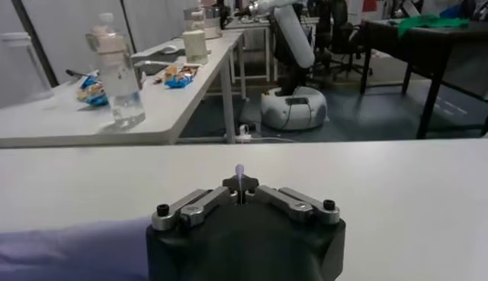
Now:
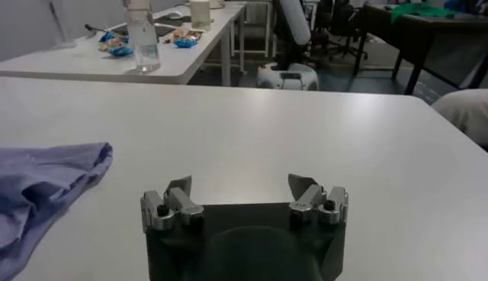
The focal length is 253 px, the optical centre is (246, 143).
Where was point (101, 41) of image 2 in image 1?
[81, 88]
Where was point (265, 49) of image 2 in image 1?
[266, 73]
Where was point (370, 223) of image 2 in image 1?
out of view
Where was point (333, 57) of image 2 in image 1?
[337, 76]
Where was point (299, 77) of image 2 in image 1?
[306, 102]
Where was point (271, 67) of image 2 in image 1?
[275, 93]
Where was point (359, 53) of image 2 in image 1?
[365, 71]
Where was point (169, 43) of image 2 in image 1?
[160, 83]
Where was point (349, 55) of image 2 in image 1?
[354, 72]
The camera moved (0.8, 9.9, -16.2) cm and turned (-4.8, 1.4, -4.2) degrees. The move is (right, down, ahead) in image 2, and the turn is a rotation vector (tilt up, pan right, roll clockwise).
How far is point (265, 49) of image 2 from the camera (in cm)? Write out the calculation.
Match in image 1: (266, 73)
Lens distortion: small
Without the rotation = (266, 73) rotated by (4.8, -1.4, 4.2) degrees = (266, 51)
Parallax in y = 51 − 49 = 2 px, too small to triangulate
Depth by eye ≈ 359.7 cm
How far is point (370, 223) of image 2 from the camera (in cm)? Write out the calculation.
Match in image 1: out of view, so can't triangulate
Depth by eye ≈ 29.4 cm
